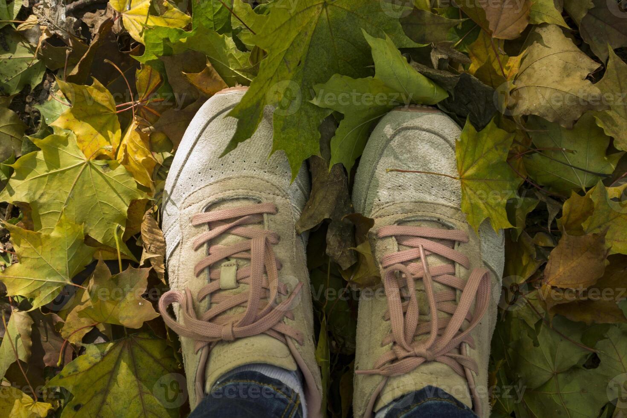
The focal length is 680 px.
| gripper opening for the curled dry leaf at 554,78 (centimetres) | 7.7 |
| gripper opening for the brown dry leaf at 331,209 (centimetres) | 4.1 |
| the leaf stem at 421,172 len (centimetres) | 5.5 |
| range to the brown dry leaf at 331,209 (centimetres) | 51.2 |
